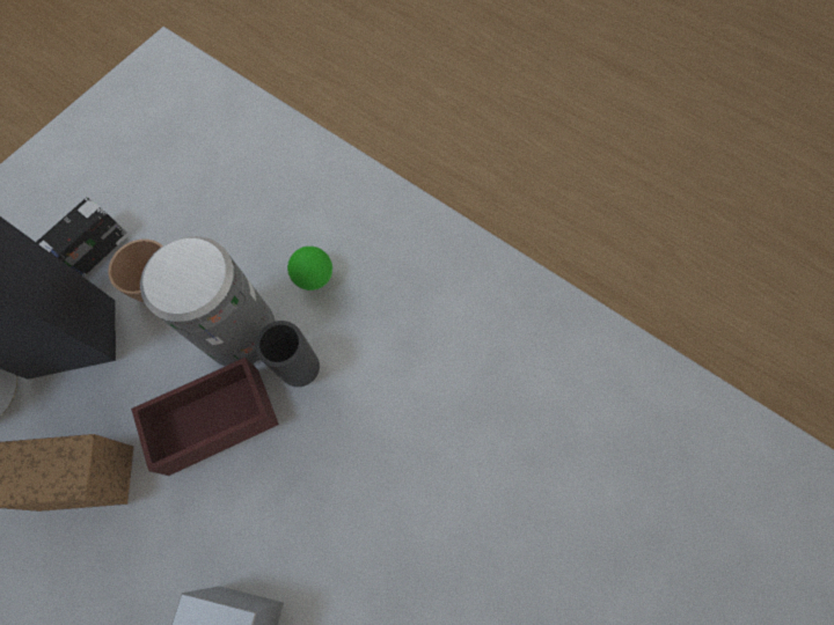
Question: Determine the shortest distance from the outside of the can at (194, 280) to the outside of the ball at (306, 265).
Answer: 2.9 cm.

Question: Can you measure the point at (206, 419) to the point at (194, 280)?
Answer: 14.1 cm.

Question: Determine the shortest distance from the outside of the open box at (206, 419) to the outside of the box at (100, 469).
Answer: 2.0 cm.

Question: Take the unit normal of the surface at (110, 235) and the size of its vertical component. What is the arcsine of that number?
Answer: 0 degrees.

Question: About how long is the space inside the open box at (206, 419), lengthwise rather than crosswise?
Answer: 8.9 cm.

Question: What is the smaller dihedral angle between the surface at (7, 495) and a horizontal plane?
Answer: 0 degrees.

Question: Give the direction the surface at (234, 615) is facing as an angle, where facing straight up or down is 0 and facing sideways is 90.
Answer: 1 degree.

